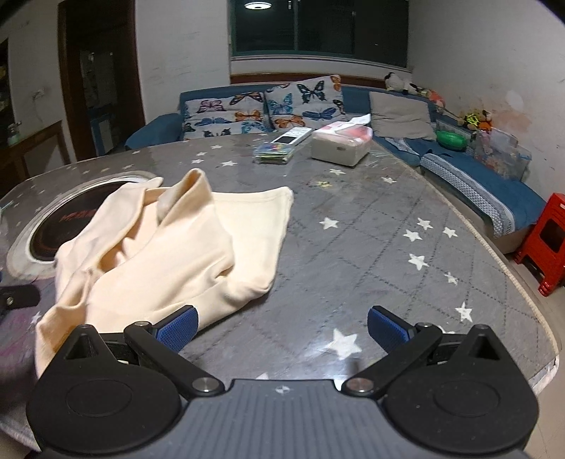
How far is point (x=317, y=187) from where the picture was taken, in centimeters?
36.7 cm

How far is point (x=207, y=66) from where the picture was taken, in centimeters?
170.7 cm

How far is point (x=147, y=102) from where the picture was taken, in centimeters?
178.5 cm

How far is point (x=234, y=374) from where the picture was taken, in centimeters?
15.7 cm

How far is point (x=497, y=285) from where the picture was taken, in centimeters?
20.8 cm

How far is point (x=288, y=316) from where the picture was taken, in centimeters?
19.5 cm

